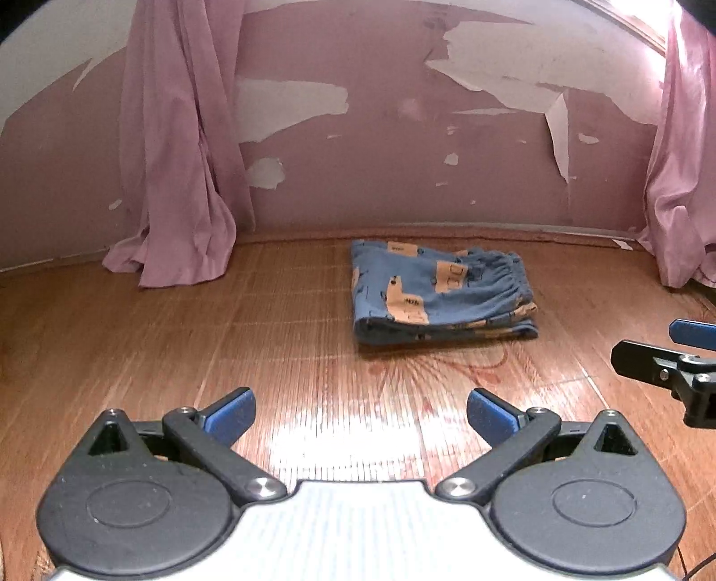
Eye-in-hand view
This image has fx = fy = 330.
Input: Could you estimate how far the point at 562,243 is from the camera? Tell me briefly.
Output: From where the picture was taken, the point at 562,243 is about 56.1 cm away.
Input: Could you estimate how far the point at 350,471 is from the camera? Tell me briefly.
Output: From where the picture was taken, the point at 350,471 is about 21.4 cm away.
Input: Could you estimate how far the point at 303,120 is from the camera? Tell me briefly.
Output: From where the picture was taken, the point at 303,120 is about 50.5 cm away.
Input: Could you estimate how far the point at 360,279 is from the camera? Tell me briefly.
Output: From where the picture was taken, the point at 360,279 is about 36.3 cm away.
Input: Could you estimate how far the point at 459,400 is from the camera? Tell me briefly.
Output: From where the picture was taken, the point at 459,400 is about 26.6 cm away.
